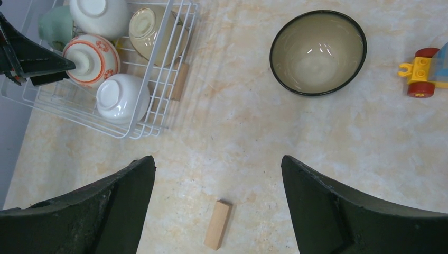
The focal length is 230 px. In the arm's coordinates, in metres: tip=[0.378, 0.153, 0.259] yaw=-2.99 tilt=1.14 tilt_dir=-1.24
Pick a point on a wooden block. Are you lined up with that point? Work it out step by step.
Wooden block: at (223, 207)
Going straight down, the gripper lands at: (277, 174)
Gap right in the image ≈ -0.089 m
Gap up in the image ≈ -0.053 m
Image right, in the arm's axes = (cos(yaw), sin(yaw)) = (cos(-2.99), sin(-2.99)) = (-0.989, -0.151)
Image up, in the arm's axes = (-sin(yaw), cos(yaw)) = (0.151, -0.989)
Move = gap right × image right + gap up × image up = -0.089 × (-0.989, -0.151) + (-0.053) × (0.151, -0.989) = (0.080, 0.066) m
New position = tip + move = (0.378, 0.153) + (0.080, 0.066) = (0.458, 0.219) m
Distance to move = √(0.080² + 0.066²) = 0.104 m
Lined up (within 0.02 m)? 0.104 ≥ 0.02, so no
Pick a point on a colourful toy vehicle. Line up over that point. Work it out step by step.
Colourful toy vehicle: at (425, 73)
Going straight down, the gripper lands at: (277, 174)
Gap right in the image ≈ 0.203 m
Gap up in the image ≈ 0.121 m
Image right, in the arm's axes = (cos(yaw), sin(yaw)) = (cos(-2.99), sin(-2.99)) = (-0.989, -0.151)
Image up, in the arm's axes = (-sin(yaw), cos(yaw)) = (0.151, -0.989)
Move = gap right × image right + gap up × image up = 0.203 × (-0.989, -0.151) + 0.121 × (0.151, -0.989) = (-0.182, -0.150) m
New position = tip + move = (0.378, 0.153) + (-0.182, -0.150) = (0.196, 0.003) m
Distance to move = √((-0.182)² + (-0.150)²) = 0.236 m
Lined up before moving (within 0.02 m)? 0.236 ≥ 0.02, so no
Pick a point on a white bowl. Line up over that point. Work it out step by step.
White bowl: at (117, 92)
Going straight down, the gripper lands at: (277, 174)
Gap right in the image ≈ -0.270 m
Gap up in the image ≈ 0.148 m
Image right, in the arm's axes = (cos(yaw), sin(yaw)) = (cos(-2.99), sin(-2.99)) = (-0.989, -0.151)
Image up, in the arm's axes = (-sin(yaw), cos(yaw)) = (0.151, -0.989)
Move = gap right × image right + gap up × image up = -0.270 × (-0.989, -0.151) + 0.148 × (0.151, -0.989) = (0.289, -0.106) m
New position = tip + move = (0.378, 0.153) + (0.289, -0.106) = (0.667, 0.047) m
Distance to move = √(0.289² + (-0.106)²) = 0.308 m
Lined up before moving (within 0.02 m)? 0.308 ≥ 0.02, so no
